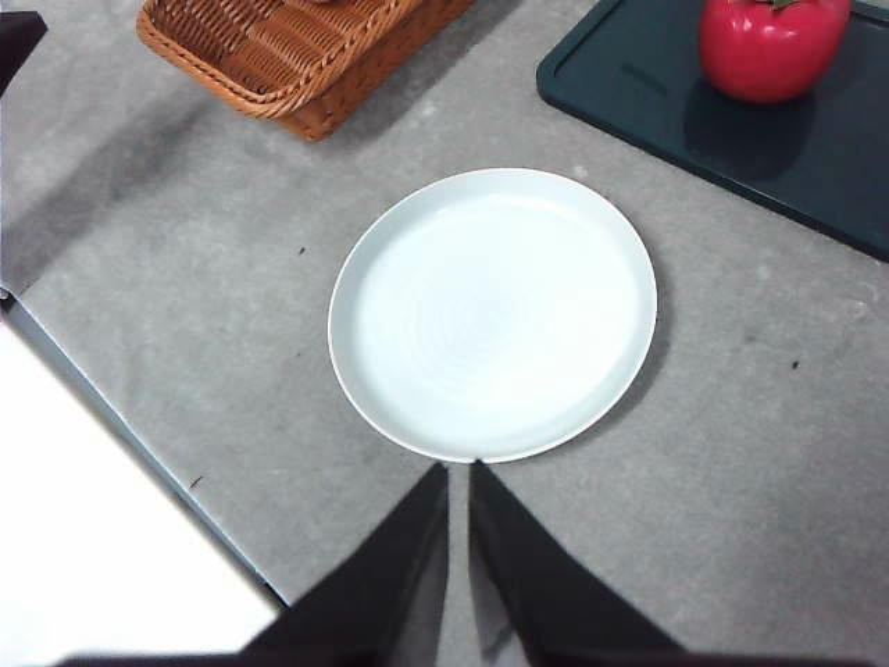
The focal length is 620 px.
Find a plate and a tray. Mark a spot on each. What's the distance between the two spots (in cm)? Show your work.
Plate: pixel (492, 318), depth ≈ 36.3 cm
Tray: pixel (807, 156), depth ≈ 36.5 cm
Difference in the image plane ≈ 20.6 cm
Depth difference = 36.5 − 36.3 = 0.2 cm
Distance = √(difference in the image plane² + depth difference²) = √(20.6² + 0.2²) = 20.6 cm
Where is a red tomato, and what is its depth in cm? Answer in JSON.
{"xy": [767, 49], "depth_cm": 34.2}
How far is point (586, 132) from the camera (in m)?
0.413
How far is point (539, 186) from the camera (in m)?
0.386
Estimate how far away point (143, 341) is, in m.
0.415
